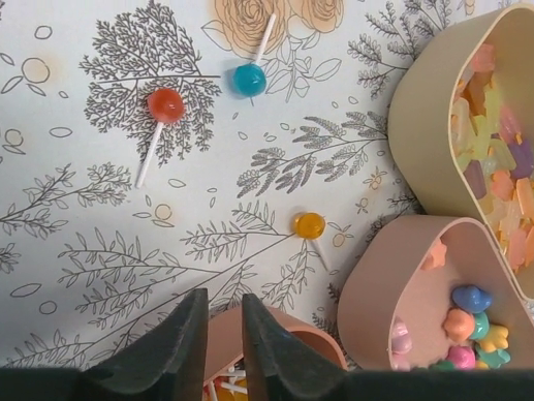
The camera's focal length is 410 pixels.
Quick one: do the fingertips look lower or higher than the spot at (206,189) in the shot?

lower

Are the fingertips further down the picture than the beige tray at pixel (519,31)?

yes

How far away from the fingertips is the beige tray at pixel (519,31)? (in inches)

9.0

